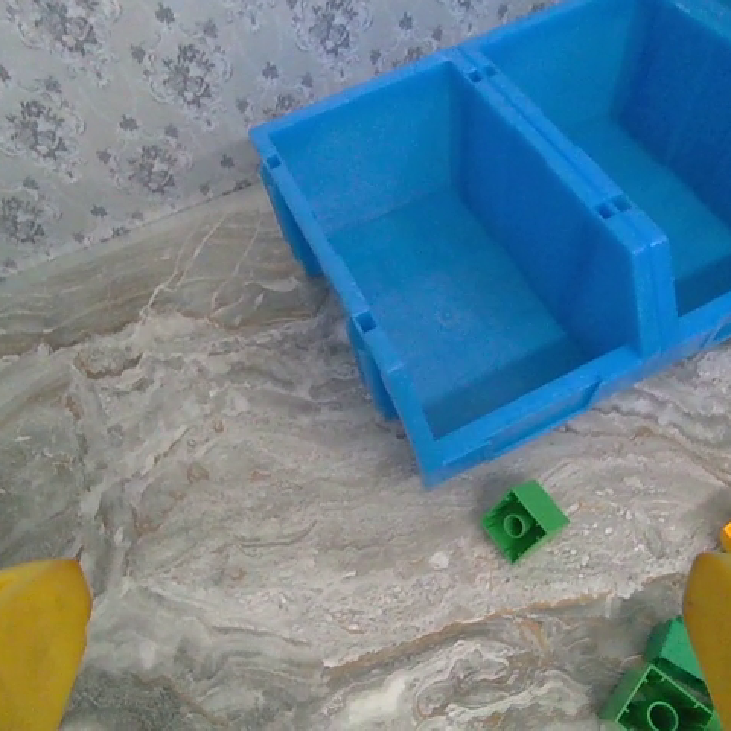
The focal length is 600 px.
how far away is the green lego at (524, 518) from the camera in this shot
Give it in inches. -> 13.1
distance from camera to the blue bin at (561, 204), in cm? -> 34.5
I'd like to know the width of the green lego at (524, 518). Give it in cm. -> 4.0
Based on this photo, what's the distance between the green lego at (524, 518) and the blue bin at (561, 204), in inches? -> 7.1
